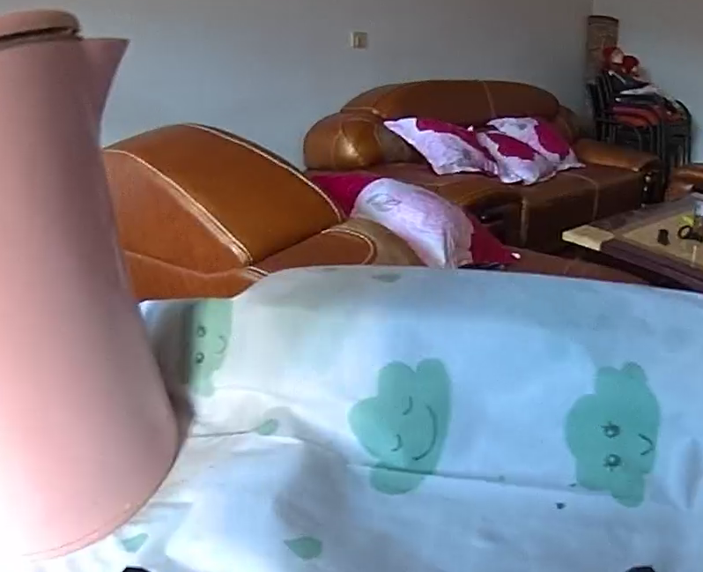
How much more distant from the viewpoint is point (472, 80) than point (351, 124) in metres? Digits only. 0.73
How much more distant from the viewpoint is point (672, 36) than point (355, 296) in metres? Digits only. 3.17
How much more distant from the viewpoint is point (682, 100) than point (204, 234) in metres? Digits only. 2.52
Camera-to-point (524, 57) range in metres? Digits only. 3.45
